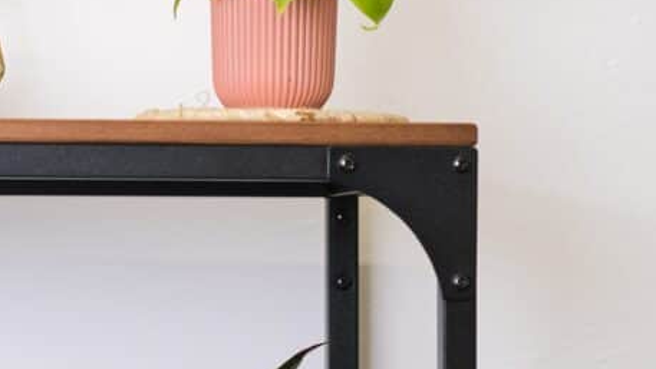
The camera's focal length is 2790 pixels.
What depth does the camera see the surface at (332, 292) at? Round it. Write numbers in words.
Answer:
one hundred seventy centimetres
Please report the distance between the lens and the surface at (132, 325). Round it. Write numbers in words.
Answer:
one hundred seventy-two centimetres
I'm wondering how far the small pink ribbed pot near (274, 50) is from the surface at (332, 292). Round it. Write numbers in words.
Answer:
twenty-one centimetres
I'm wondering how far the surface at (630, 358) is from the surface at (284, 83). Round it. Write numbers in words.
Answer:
thirty-five centimetres
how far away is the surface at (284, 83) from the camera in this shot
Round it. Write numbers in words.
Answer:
one hundred fifty-four centimetres
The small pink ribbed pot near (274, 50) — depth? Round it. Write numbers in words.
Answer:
one hundred fifty-four centimetres
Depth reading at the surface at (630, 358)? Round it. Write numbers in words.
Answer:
one hundred seventy-six centimetres
